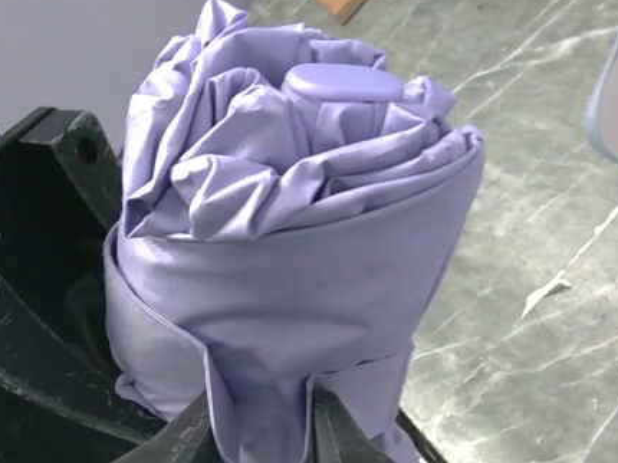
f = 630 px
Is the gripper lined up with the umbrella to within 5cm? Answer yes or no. no
